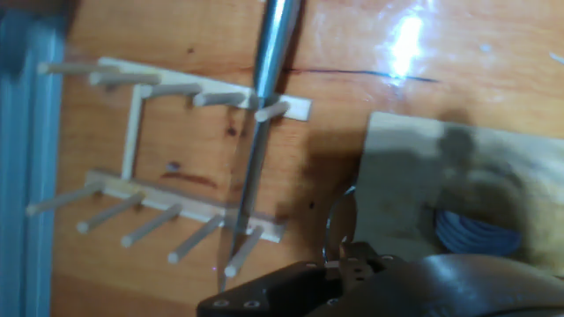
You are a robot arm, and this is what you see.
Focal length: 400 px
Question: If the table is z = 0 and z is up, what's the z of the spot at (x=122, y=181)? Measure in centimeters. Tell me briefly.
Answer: Its height is 1.7 cm.

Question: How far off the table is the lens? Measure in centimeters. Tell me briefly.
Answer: It's 37.8 cm up.

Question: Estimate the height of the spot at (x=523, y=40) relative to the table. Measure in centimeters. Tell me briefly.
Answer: It's 0.0 cm up.

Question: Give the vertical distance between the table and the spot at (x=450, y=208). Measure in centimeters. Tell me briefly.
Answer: It's 1.5 cm up.

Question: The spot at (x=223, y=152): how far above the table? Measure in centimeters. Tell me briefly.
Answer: Its height is 0.0 cm.

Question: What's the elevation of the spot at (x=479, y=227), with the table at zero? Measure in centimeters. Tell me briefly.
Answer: It's 2.6 cm up.

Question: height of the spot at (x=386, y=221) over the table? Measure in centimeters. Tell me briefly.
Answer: It's 1.5 cm up.

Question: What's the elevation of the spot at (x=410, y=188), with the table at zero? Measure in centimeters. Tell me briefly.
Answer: It's 1.5 cm up.

